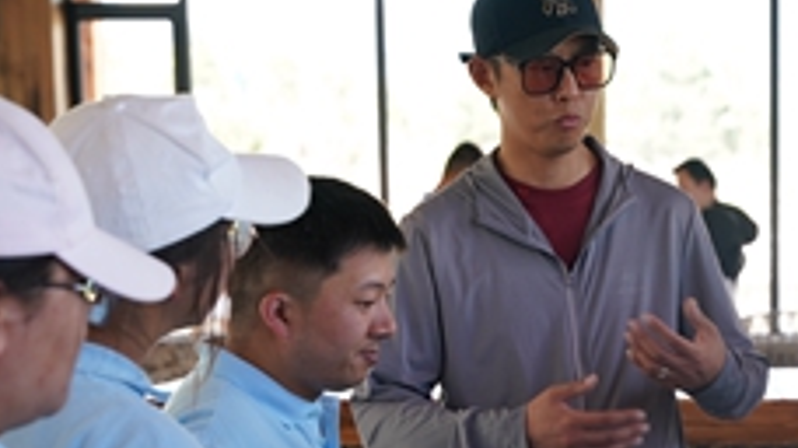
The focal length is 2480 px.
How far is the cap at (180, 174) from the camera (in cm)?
231.0
